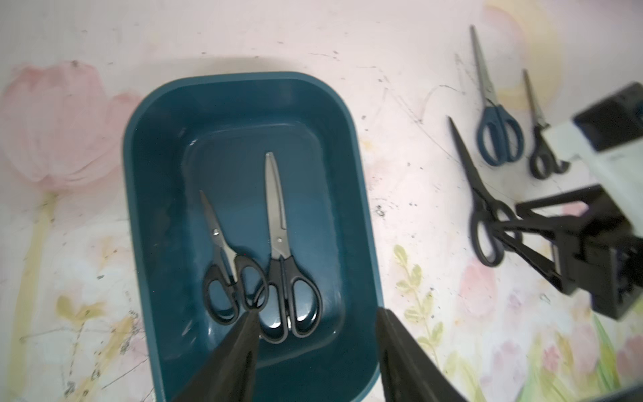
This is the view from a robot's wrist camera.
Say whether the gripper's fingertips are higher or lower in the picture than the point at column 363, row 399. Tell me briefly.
The gripper's fingertips are higher in the picture.
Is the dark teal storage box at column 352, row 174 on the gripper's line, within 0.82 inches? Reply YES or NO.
NO
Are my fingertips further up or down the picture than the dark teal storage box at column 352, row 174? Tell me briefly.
The fingertips are further down in the picture.
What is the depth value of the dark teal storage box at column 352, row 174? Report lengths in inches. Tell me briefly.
Looks like 7.4 inches.
